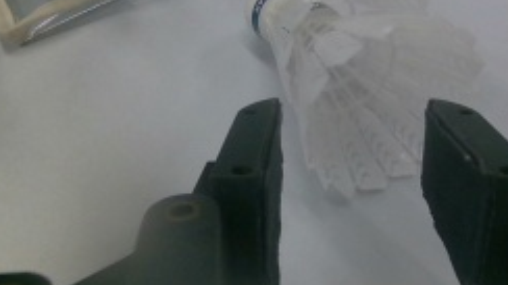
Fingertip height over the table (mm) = 48
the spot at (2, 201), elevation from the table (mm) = 0
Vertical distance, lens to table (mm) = 140
